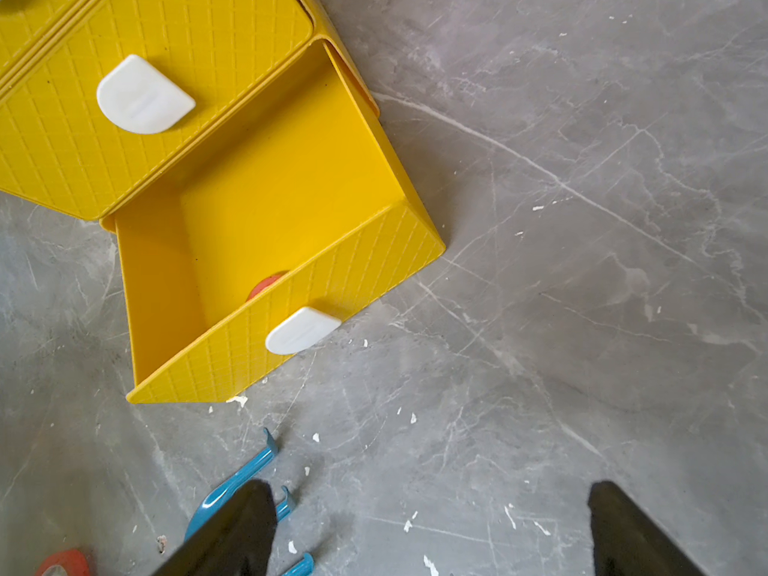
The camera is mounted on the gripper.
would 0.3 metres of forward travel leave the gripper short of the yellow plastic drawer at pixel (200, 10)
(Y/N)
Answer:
N
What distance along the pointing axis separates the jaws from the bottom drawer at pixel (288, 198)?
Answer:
Roughly 233 millimetres
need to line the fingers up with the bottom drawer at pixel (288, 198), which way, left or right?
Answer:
Left
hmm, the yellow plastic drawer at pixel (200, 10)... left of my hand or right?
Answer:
Left
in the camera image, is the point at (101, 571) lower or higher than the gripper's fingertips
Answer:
Lower
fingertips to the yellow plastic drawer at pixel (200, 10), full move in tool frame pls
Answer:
Left: 111 millimetres, up: 107 millimetres, forward: 166 millimetres
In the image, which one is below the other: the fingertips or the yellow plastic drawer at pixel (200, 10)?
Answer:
The fingertips
